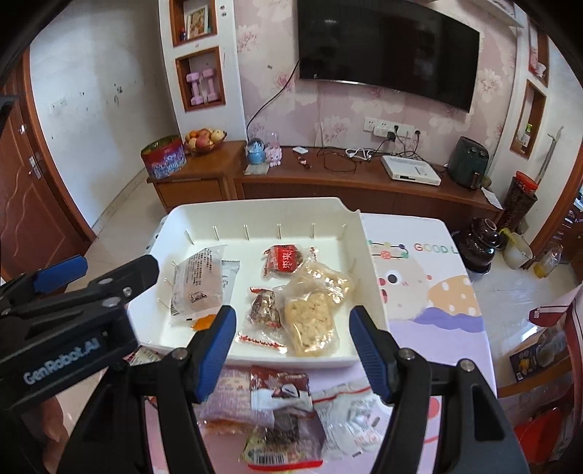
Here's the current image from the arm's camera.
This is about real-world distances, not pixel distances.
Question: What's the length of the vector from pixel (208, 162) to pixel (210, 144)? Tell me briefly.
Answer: About 128 mm.

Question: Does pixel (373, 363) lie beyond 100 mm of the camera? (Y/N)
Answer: N

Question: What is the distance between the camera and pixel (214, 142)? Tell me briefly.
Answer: Estimated at 1068 mm.

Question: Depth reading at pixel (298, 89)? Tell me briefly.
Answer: 1040 mm or so.

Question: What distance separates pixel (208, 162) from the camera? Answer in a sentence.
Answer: It's roughly 1027 mm from the lens.

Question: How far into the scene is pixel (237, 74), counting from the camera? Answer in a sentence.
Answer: It's 907 mm away.

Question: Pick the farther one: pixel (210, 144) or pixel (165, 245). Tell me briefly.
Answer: Pixel (210, 144).

